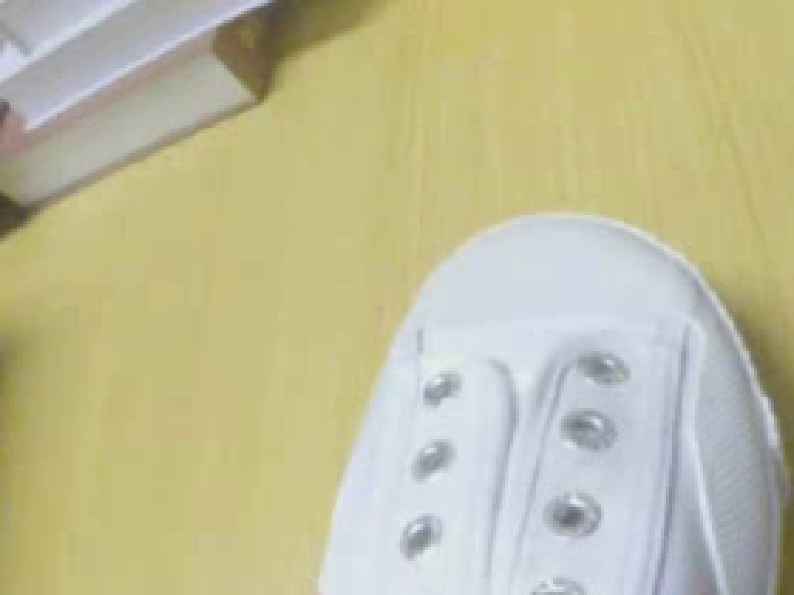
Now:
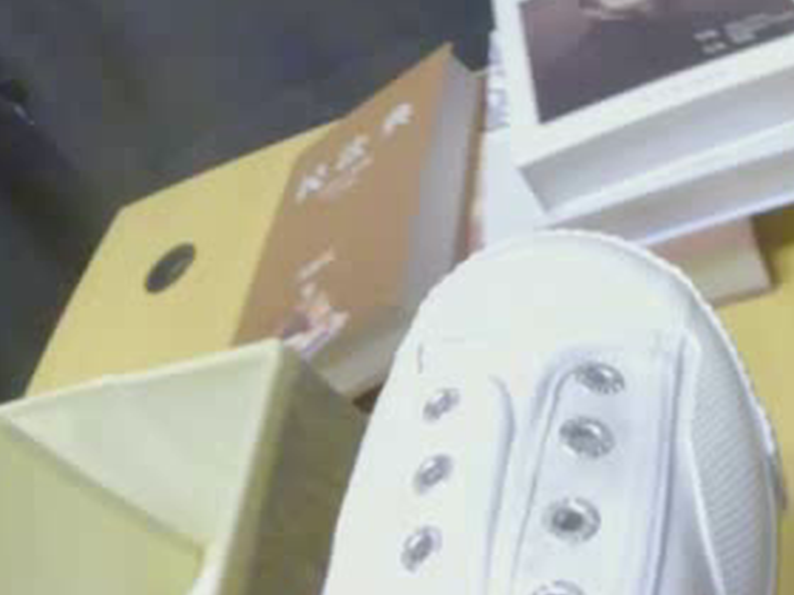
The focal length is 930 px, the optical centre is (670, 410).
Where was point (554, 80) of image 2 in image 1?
out of view
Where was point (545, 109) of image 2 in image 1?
out of view
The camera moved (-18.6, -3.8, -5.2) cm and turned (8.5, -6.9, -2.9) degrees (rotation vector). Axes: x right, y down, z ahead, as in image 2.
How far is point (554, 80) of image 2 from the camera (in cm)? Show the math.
In image 1: out of view, so can't triangulate
Depth ≈ 45.1 cm
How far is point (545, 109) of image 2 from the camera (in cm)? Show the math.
In image 1: out of view, so can't triangulate
Depth ≈ 43.6 cm
